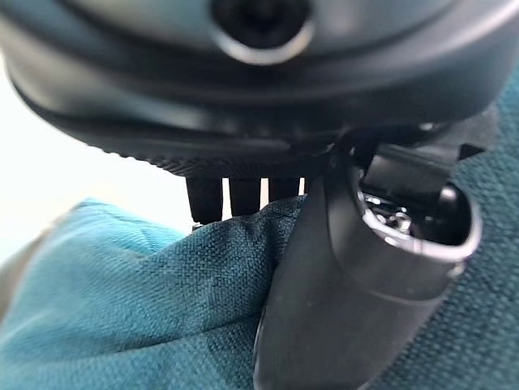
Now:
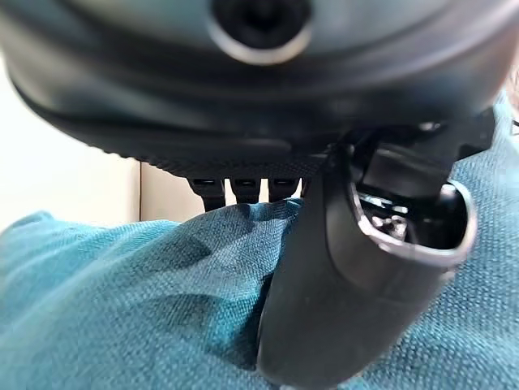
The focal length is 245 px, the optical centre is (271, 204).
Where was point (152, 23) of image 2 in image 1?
on the gripper
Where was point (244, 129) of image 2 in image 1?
on the gripper
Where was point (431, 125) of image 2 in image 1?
on the gripper
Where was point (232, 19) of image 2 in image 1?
on the gripper
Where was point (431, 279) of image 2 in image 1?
on the gripper
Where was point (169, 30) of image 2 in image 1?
on the gripper
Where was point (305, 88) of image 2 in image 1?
on the gripper
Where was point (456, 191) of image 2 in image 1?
on the gripper
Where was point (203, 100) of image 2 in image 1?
on the gripper
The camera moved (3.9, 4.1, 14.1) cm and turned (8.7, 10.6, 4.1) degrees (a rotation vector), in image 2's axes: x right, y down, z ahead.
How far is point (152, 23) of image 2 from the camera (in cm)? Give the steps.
Same point in image 1: it moves with the camera, so can't triangulate
Depth ~ 4.0 cm
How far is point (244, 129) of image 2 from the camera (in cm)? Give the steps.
Same point in image 1: it moves with the camera, so can't triangulate
Depth ~ 5.6 cm
